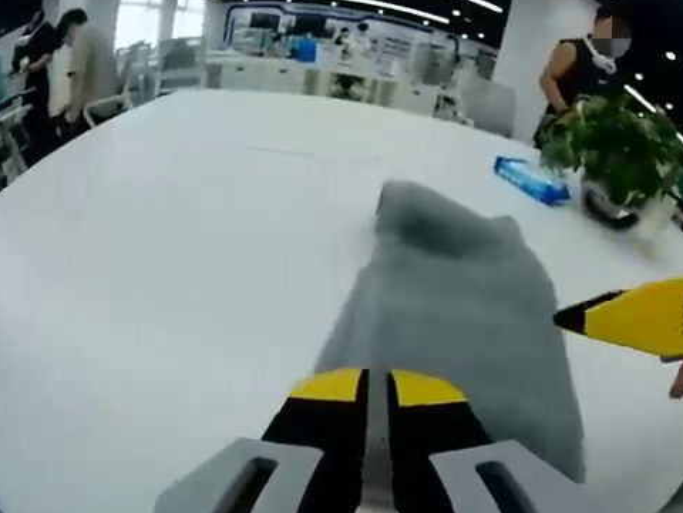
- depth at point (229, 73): 2.172 m.
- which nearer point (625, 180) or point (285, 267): Point (285, 267).
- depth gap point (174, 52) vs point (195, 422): 1.680 m.
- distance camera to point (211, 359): 0.171 m.
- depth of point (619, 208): 0.433 m.
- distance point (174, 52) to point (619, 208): 2.938 m.
